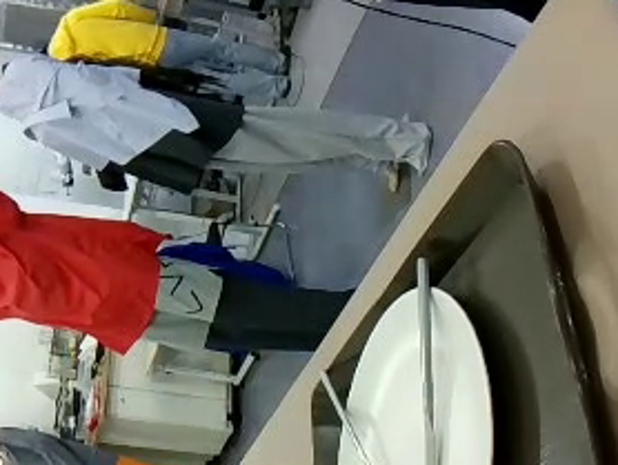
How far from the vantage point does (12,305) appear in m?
2.59

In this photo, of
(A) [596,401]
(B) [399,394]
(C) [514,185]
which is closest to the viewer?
(A) [596,401]

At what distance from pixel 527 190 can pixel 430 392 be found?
16.8 cm

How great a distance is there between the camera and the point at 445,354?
55.8 centimetres

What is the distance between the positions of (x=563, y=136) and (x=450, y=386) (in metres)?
0.19

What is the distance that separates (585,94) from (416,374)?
9.70 inches

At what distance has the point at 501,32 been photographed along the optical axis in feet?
7.76

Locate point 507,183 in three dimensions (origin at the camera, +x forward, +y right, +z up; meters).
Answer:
(0.527, 0.132, 0.034)

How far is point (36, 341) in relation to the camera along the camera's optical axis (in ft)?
18.88

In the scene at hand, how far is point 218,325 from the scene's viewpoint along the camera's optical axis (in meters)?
2.71

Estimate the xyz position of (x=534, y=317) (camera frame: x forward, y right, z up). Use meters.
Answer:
(0.486, 0.140, -0.051)

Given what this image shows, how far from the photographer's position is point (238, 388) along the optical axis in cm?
484.5

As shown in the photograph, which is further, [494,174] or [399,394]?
[399,394]

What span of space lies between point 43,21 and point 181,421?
2619 millimetres

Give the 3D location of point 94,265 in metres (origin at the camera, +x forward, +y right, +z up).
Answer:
(2.609, -0.711, -0.101)

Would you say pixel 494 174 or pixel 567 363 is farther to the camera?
pixel 494 174

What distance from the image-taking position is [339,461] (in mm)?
694

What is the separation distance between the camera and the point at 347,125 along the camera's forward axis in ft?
8.63

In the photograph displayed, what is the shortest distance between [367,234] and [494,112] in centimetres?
258.5

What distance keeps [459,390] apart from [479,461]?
59 mm

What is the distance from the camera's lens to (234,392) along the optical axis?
484.3 centimetres

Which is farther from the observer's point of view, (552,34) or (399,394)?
(399,394)

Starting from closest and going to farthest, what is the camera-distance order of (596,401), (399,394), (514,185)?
(596,401) → (514,185) → (399,394)
